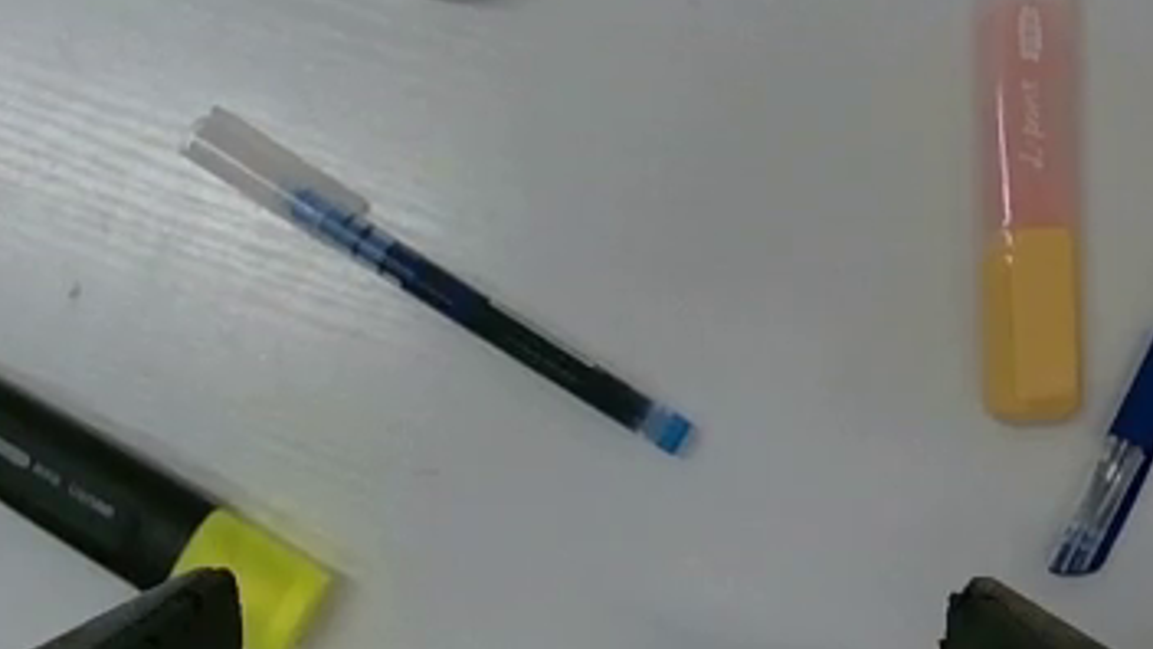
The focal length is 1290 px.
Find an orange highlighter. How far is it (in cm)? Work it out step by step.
Position in the image: (1026, 70)
Edges: (980, 173), (1078, 171)
Span in pixels = √((1078 − 980)² + (173 − 171)²) = 98 px
Real span ≈ 2.3 cm
Distance from the camera = focal length × real span ÷ span in pixels = 1290 × 2.3 ÷ 98 = 30.3 cm
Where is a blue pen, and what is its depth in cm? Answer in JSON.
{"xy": [1144, 411], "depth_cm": 31.1}
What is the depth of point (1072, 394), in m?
0.306
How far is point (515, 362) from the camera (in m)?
0.320
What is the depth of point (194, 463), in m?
0.321
